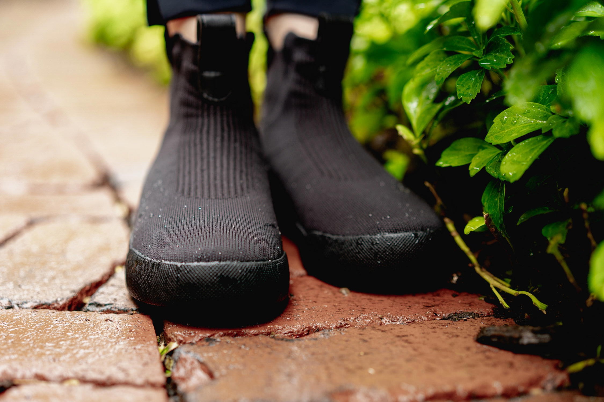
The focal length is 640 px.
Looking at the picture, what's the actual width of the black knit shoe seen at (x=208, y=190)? 86 millimeters
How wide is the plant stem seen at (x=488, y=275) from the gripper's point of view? 6 millimeters
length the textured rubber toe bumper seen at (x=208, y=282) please 96 millimeters
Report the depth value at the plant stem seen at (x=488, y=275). 413 millimeters
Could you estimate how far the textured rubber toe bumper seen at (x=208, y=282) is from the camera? 374 millimeters
